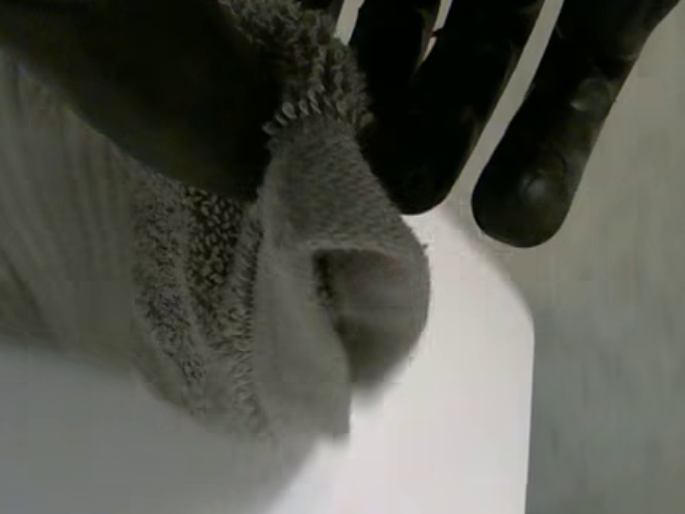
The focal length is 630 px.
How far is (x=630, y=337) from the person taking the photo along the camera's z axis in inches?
24.83

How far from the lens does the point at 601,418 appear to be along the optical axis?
0.67 meters

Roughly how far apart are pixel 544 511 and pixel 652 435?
0.17 m

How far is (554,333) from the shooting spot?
25.74 inches

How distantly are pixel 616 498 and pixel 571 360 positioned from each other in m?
0.18

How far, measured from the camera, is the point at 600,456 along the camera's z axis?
69.2 centimetres

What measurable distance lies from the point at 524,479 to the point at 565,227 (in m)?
0.27

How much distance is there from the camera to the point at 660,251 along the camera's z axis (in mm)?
590

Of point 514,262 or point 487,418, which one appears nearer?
point 487,418

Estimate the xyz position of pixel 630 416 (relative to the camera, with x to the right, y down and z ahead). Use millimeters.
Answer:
(302, 168, 663)

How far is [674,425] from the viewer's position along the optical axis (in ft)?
2.13

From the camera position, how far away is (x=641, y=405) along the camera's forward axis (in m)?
0.65

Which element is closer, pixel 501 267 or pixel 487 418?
pixel 487 418

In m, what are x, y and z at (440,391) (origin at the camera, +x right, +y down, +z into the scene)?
(0.067, 0.092, 0.432)

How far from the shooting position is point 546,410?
2.268ft

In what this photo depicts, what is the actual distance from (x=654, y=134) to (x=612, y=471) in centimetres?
37.3

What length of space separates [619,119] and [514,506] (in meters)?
0.35

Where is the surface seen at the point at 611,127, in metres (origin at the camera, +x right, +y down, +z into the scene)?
(0.241, -0.116, 0.563)

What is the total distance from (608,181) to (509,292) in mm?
140

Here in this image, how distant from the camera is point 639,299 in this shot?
0.61 meters
